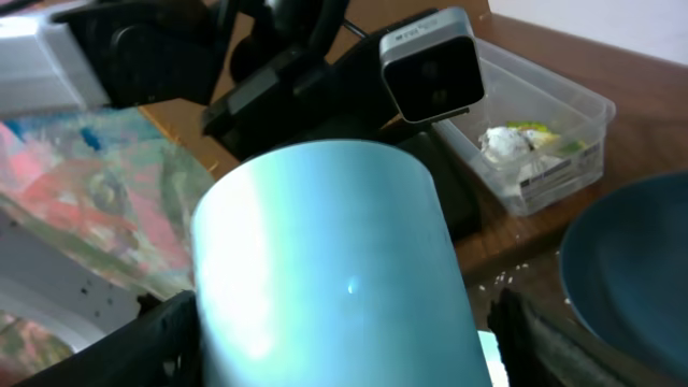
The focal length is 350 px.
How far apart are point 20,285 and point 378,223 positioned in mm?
378

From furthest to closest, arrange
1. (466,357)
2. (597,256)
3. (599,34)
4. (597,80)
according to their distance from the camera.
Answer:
(599,34), (597,80), (597,256), (466,357)

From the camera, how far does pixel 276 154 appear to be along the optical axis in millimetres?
84

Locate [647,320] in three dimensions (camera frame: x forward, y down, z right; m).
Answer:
(0.290, 0.108, 0.258)

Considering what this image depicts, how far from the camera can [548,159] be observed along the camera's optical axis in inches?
14.20

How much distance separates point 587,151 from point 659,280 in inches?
5.35

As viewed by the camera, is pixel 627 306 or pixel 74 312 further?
pixel 74 312

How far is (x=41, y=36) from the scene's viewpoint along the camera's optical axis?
0.597 ft

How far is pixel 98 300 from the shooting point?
14.62 inches

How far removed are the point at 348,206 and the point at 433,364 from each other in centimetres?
3.7

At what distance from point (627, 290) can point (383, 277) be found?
0.352 meters

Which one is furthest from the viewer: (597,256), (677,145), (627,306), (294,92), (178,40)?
(677,145)

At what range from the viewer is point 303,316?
0.070 metres

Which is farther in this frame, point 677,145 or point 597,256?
point 677,145

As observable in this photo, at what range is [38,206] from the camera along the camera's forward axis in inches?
34.82

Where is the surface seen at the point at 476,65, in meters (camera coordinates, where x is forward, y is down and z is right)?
(0.161, -0.059, 0.063)

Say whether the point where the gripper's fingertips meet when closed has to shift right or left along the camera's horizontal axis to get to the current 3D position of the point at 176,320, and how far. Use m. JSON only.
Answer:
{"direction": "left", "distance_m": 0.038}

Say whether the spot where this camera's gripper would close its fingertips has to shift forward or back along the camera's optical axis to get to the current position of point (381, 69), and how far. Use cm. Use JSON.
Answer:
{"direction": "forward", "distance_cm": 7.3}

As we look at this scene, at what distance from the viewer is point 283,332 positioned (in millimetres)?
69

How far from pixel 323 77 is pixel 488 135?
0.369 meters

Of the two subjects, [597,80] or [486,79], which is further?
[486,79]

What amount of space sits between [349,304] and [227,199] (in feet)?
0.127

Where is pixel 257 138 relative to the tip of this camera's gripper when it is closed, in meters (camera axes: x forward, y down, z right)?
(0.077, -0.061, -0.041)

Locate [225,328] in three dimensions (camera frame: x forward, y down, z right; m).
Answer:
(0.075, 0.030, -0.025)

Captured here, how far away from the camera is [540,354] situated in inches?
2.62

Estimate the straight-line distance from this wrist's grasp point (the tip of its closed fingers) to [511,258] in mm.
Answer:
350

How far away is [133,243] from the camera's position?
980 mm
